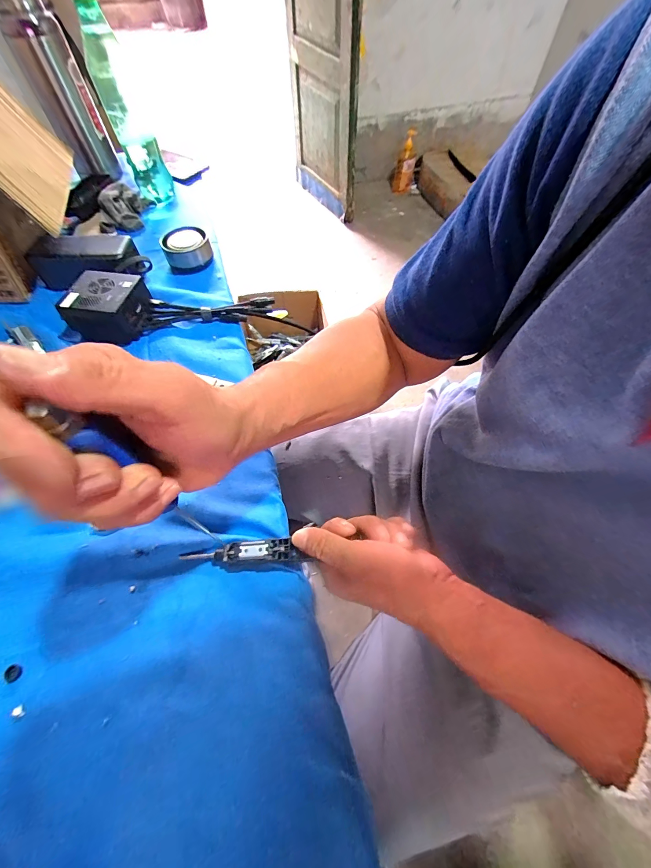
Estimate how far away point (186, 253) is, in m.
0.479
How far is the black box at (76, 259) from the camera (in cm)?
45.9
